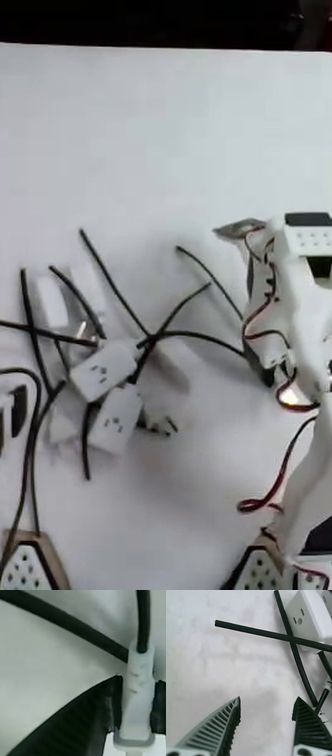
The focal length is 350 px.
Between the white plug located at 140,667 and the spot at pixel 37,675, the one closer to the camera is the white plug located at 140,667.
The range from the camera to the spot at pixel 151,706 is 0.12 meters.
Looking through the camera, the spot at pixel 64,714 is about 0.11 meters away.
The image puts the spot at pixel 50,754 at a depth of 0.10 meters.
